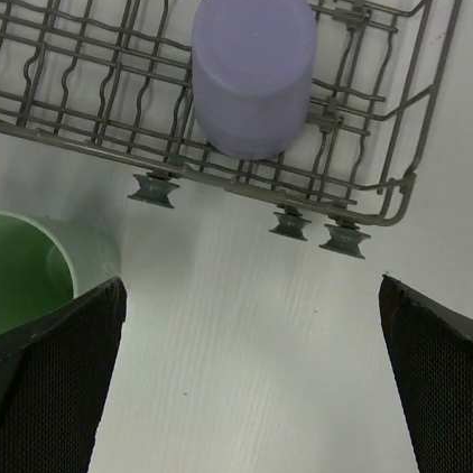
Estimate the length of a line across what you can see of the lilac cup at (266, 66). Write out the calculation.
True span: about 5.8 cm
Opposite edges: (193, 66), (312, 66)
Span in the image = 312 - 193 = 119 px
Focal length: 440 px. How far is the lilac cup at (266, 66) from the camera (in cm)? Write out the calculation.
Distance from the camera = focal length * true span / span in the image = 440 * 5.8 / 119 = 21.4 cm
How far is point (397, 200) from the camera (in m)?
0.353
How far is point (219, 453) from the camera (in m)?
0.355
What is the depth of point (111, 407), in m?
0.351
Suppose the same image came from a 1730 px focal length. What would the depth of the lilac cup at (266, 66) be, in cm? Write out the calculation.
Distance from the camera = focal length * true span / span in the image = 1730 * 5.8 / 119 = 84.3 cm
